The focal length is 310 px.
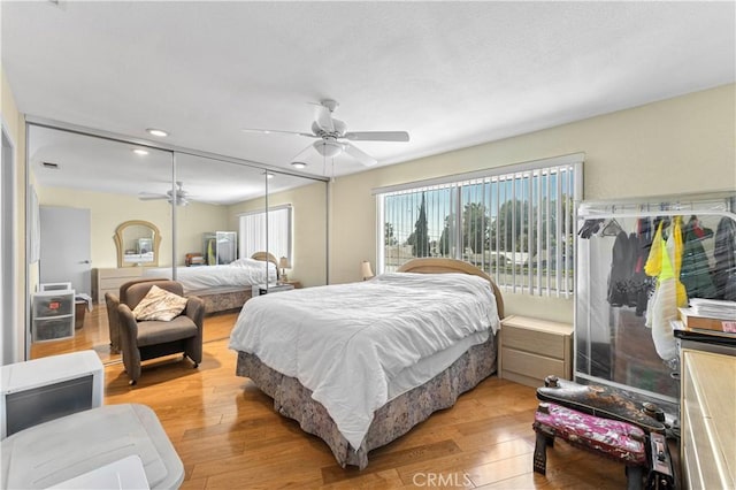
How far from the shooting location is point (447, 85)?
2346 mm

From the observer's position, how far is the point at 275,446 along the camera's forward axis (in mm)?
1987

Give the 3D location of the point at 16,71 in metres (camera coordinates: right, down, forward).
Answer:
(-2.45, -1.21, 2.13)

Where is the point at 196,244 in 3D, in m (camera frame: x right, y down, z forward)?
(-2.23, -0.01, 3.97)

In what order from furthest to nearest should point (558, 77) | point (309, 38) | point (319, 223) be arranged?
point (319, 223), point (558, 77), point (309, 38)

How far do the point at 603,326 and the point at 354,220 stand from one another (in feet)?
11.7

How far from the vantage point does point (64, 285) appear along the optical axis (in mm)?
3135

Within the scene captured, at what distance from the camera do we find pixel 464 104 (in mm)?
2668

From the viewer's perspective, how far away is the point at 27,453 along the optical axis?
1.06m

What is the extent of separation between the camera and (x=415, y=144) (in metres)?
3.75

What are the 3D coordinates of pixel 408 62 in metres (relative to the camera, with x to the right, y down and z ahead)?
(0.27, -1.22, 2.04)

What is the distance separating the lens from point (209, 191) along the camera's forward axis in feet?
13.9

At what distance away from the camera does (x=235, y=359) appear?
3.47 metres

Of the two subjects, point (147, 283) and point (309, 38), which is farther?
point (147, 283)

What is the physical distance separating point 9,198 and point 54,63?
3.83ft

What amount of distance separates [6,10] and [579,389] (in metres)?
3.97

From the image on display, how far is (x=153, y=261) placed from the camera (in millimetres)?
3689

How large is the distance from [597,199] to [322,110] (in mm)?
2505

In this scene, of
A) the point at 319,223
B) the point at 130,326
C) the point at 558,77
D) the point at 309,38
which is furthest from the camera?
the point at 319,223

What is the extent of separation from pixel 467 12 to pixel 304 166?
3328mm

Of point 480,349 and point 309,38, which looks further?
point 480,349

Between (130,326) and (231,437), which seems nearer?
(231,437)

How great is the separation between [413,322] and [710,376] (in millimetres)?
1414
